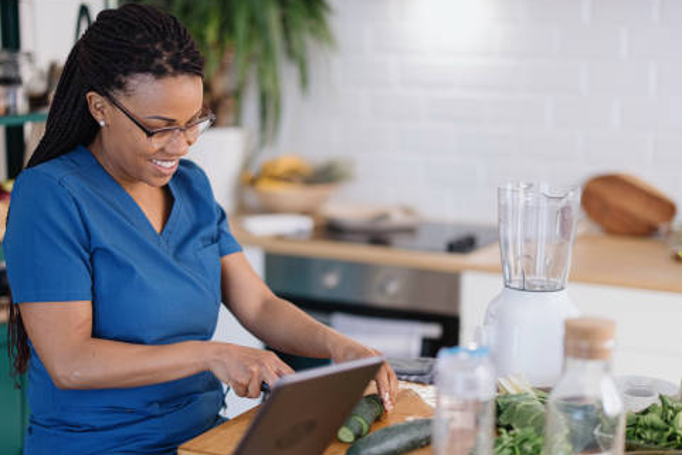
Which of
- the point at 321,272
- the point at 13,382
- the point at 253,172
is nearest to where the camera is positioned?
the point at 13,382

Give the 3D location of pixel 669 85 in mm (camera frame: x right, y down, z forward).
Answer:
(1174, -506, 3722)

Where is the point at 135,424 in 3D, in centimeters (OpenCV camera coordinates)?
(-41, 39, 207)

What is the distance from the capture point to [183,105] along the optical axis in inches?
80.5

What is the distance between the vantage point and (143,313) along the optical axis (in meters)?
2.07

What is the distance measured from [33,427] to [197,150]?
2013mm

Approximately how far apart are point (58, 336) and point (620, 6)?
2.57 metres

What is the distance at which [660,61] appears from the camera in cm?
372

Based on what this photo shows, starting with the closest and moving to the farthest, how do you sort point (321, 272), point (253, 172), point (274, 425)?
point (274, 425) < point (321, 272) < point (253, 172)

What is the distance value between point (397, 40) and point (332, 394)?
110 inches

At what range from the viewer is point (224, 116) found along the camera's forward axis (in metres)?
4.28

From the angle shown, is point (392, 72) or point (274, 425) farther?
point (392, 72)

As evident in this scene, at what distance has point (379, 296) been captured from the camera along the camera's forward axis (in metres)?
3.64

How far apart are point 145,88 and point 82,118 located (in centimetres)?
19

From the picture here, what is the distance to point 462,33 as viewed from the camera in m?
4.00

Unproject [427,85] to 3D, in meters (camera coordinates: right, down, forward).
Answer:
(0.34, -0.56, 4.10)

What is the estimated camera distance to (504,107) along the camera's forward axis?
3.99m

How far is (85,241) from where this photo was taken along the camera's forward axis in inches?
79.5

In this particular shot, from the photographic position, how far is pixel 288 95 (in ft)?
14.3

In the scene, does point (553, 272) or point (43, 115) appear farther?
point (43, 115)

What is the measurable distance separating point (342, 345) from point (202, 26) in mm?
2127

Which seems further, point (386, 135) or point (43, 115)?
point (386, 135)

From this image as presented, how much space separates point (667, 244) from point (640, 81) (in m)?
0.60
